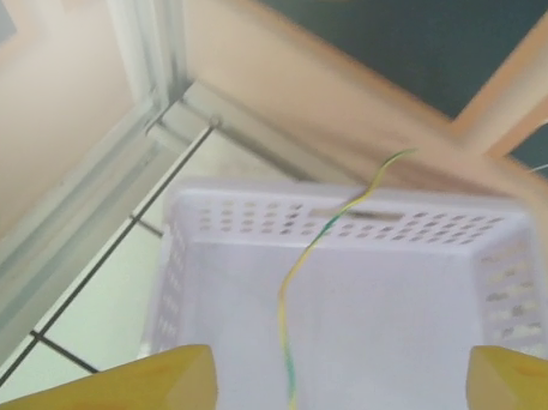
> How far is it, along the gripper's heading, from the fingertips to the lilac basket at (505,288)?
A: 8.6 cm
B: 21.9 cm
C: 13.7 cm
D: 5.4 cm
B
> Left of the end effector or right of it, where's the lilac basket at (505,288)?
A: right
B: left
A
